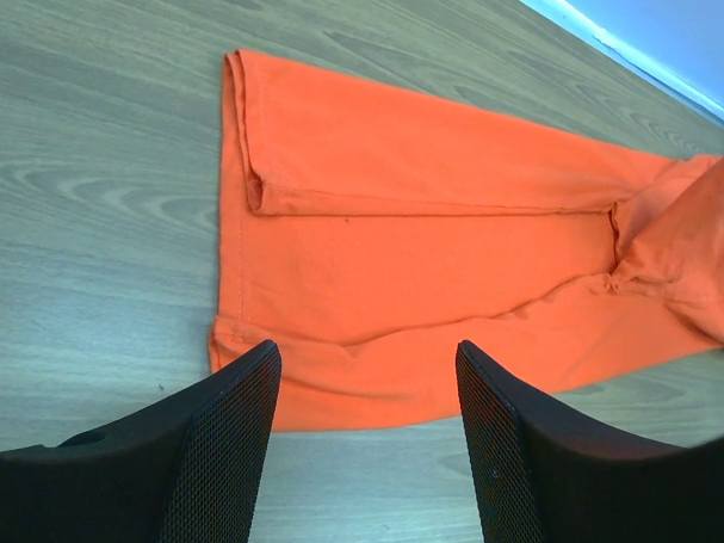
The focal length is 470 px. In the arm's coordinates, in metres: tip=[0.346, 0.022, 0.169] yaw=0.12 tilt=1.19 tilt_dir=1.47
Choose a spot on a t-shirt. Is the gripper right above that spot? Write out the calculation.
T-shirt: pixel (418, 251)
Where the gripper would land: (253, 374)
Offset right in the image ~ 0.119 m
Offset up in the image ~ 0.098 m
Image right, in the arm's axes = (cos(yaw), sin(yaw)) = (cos(0.12), sin(0.12)) = (0.993, 0.120)
Image up, in the arm's axes = (-sin(yaw), cos(yaw)) = (-0.120, 0.993)
Move = offset right * image right + offset up * image up = 0.119 * (0.993, 0.120) + 0.098 * (-0.120, 0.993) = (0.106, 0.112) m
Target = tip + move = (0.346, 0.022) + (0.106, 0.112) = (0.452, 0.134) m
Length of the move = sqrt(0.106**2 + 0.112**2) = 0.154 m
Lined up (within 0.02 m)? 0.154 >= 0.02, so no
